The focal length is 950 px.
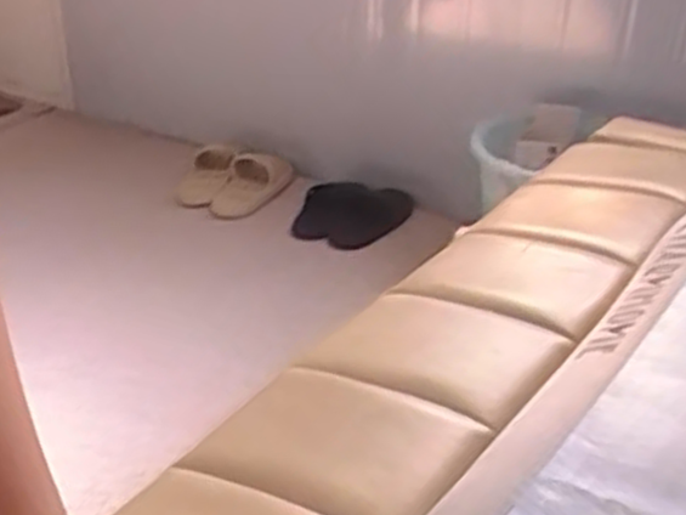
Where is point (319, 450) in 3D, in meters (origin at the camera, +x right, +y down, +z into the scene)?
(-0.017, 0.146, 0.712)

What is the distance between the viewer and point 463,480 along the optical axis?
681 millimetres

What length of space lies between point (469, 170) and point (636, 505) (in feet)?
4.497

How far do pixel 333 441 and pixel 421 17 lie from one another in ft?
4.716

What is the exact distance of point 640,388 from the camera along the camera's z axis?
73.2 centimetres

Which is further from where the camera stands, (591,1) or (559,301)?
(591,1)

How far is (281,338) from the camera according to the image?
161.2cm

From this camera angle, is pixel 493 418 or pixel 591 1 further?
pixel 591 1

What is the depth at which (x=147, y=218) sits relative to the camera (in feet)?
6.663

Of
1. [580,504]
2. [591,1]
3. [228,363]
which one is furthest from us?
[591,1]

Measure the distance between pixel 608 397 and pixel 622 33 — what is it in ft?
4.274

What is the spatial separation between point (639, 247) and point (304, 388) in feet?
1.322

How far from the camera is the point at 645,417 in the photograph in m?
0.696

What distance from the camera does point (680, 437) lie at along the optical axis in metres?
0.669

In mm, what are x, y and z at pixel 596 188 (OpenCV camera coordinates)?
(287, -75, 1132)

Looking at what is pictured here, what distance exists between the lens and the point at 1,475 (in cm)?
23.3

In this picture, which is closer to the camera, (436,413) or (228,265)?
(436,413)

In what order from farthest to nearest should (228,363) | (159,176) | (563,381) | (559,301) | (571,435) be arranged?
1. (159,176)
2. (228,363)
3. (559,301)
4. (563,381)
5. (571,435)

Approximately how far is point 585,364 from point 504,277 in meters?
0.206

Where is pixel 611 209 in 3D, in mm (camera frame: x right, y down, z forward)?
(291, -50, 1083)

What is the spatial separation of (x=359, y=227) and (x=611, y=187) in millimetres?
843

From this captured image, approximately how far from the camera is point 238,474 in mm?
702

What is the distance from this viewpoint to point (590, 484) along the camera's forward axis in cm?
63.0
